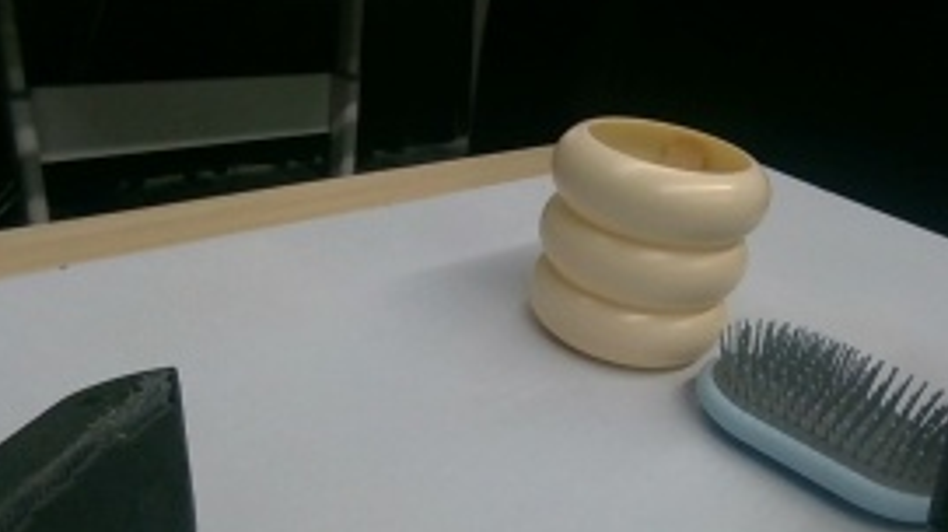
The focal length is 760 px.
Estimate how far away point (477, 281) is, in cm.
42.4
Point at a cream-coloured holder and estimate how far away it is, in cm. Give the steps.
Pixel: (655, 211)
Edges: (544, 219), (741, 268)
Size in the image = √((741 − 544)² + (268 − 219)²) = 203 px
Physical size ≈ 9.4 cm
Depth = focal length × physical size ÷ size in the image = 760 × 9.4 ÷ 203 = 35.2 cm
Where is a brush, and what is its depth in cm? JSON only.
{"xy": [809, 400], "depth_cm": 32.2}
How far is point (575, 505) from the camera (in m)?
0.286
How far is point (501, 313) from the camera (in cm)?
39.9
